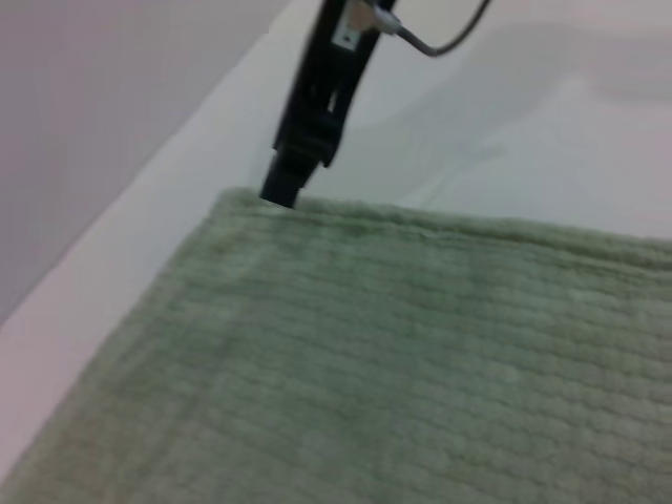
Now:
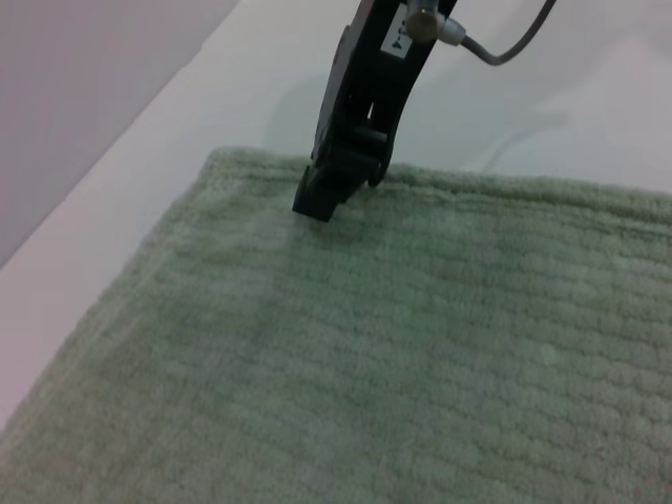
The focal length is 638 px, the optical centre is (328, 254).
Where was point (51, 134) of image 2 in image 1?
[76, 176]
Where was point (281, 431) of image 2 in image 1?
[279, 442]
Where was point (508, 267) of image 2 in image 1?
[479, 297]
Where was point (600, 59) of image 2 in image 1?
[566, 111]
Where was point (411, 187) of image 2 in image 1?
[397, 225]
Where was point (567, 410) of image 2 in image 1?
[525, 422]
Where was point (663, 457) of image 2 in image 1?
[605, 462]
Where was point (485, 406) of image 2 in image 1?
[456, 420]
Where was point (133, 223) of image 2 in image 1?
[149, 256]
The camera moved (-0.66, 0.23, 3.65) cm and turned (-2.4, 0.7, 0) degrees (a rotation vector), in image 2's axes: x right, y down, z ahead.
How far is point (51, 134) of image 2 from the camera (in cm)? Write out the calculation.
Match in image 1: (76, 176)
Lens distortion: small
Without the rotation = (76, 176) rotated by (2.4, -0.7, 0) degrees = (65, 148)
Disparity in x = 65 - 51 = 14 px
Pixels from centre = 65 - 328 = -263 px
Depth = (focal length * move right - pixels from centre * move ahead) / disparity = (638 * (-0.66) - (-263) * 3.65) / 14 = (-421.08 - (-959.95)) / 14 = 538.87 / 14 = 38.5 cm
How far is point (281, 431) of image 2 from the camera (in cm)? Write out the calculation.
Match in image 1: (279, 442)
Lens distortion: small
Without the rotation = (279, 442) rotated by (2.4, -0.7, 0) degrees = (272, 413)
Disparity in y = 413 - 431 = -18 px
Pixels from centre = 413 - 254 = 159 px
Depth = (focal length * move down - pixels from centre * move ahead) / disparity = (638 * 0.23 - 159 * 3.65) / (-18) = (146.74 - 580.35) / (-18) = -433.61 / (-18) = 24.1 cm
